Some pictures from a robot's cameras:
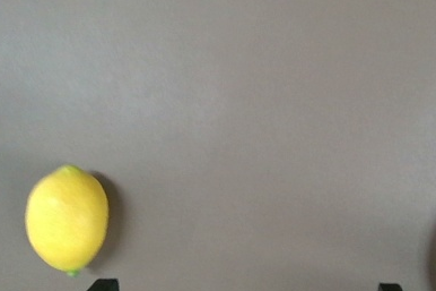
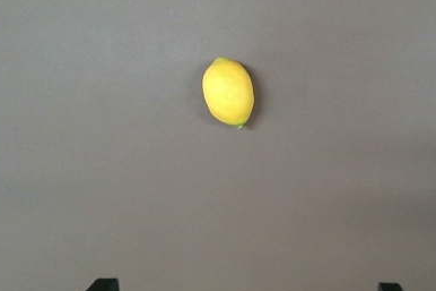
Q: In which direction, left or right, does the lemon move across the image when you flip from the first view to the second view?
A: Right.
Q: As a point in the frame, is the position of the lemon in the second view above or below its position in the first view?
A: Above.
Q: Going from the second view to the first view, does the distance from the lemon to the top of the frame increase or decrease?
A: Increase.
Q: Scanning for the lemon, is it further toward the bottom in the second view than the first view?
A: No.
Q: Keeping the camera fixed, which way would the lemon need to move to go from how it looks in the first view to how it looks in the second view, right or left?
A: Right.
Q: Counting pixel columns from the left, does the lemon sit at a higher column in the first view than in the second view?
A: No.
